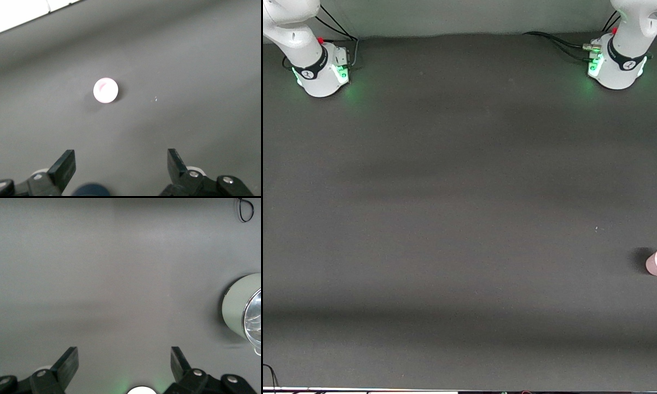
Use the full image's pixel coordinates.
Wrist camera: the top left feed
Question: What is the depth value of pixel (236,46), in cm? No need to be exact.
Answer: approx. 65 centimetres

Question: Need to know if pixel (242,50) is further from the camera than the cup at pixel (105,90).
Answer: yes

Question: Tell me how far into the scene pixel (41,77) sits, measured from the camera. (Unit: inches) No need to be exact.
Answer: approx. 22 inches

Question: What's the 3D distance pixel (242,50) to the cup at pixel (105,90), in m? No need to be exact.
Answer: approx. 0.59 metres

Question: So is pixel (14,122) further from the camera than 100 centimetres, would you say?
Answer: no

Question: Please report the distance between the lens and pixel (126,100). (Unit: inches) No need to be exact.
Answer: approx. 24 inches

